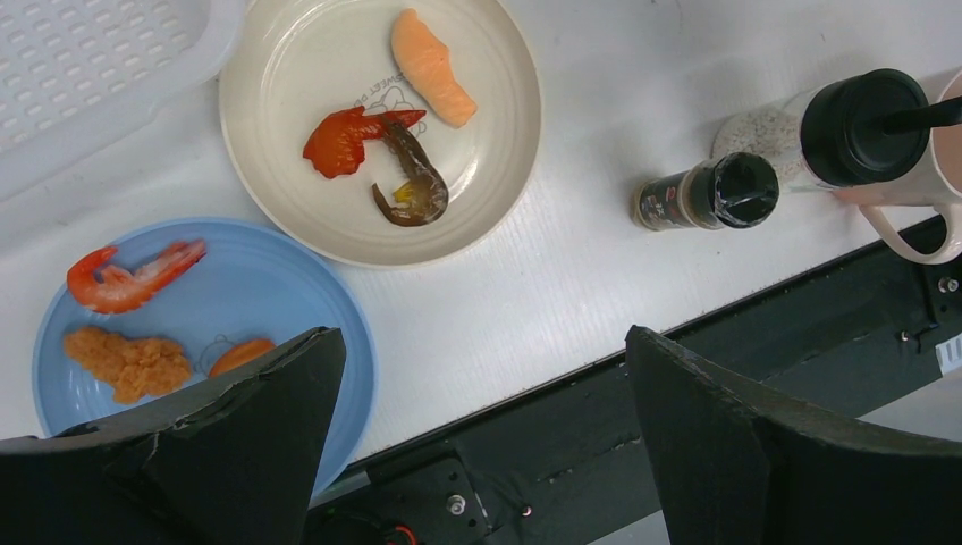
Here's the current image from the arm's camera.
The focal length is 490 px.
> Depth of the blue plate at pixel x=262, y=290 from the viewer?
12.7 inches.
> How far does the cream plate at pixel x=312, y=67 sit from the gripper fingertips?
9.9 inches.
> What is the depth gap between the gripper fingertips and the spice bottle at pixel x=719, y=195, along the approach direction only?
4.6 inches.
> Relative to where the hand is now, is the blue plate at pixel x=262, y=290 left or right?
Left.
